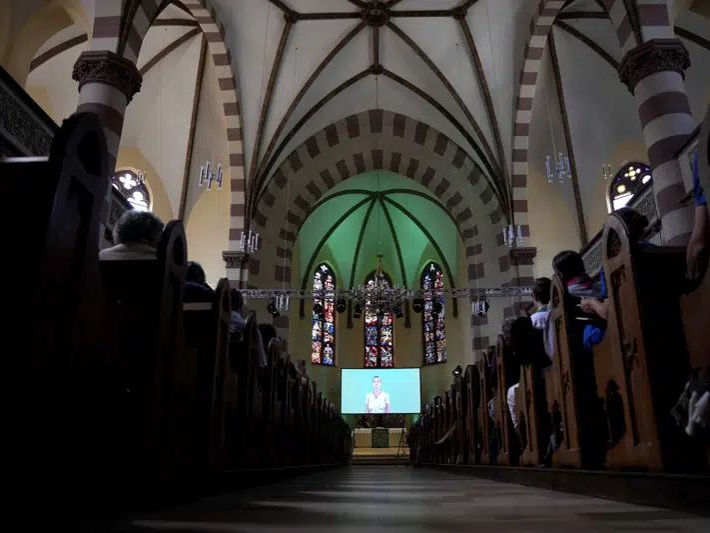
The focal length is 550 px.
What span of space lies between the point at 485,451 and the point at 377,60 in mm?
11267

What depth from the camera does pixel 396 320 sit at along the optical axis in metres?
23.6

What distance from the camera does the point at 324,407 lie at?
33.5 feet

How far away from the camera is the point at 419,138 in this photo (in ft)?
53.3

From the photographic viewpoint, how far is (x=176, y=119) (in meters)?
14.7

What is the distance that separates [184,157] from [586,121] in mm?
10664

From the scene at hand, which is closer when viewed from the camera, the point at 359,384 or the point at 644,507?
the point at 644,507

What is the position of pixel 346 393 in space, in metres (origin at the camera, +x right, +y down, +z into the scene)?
(-0.35, 5.01, 21.78)

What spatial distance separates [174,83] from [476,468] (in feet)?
40.1

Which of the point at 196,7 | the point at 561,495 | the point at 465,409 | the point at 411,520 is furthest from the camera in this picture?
the point at 196,7

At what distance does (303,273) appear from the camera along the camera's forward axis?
21.7m

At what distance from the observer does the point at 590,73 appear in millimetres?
13366

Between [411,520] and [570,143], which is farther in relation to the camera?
[570,143]

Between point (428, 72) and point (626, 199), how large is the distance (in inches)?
233

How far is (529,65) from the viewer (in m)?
12.5

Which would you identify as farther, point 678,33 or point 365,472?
point 678,33

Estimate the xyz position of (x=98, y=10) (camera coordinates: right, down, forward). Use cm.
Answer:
(-389, -387, 843)

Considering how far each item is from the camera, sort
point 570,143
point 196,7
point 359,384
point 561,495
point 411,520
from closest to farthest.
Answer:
point 411,520 < point 561,495 < point 196,7 < point 570,143 < point 359,384

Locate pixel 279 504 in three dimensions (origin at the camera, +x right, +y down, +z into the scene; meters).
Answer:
(-0.31, 0.97, 2.25)

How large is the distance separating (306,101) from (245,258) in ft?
14.5

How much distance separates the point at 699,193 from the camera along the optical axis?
81.0 inches

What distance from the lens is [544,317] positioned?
407 cm

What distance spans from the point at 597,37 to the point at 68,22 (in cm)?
1140
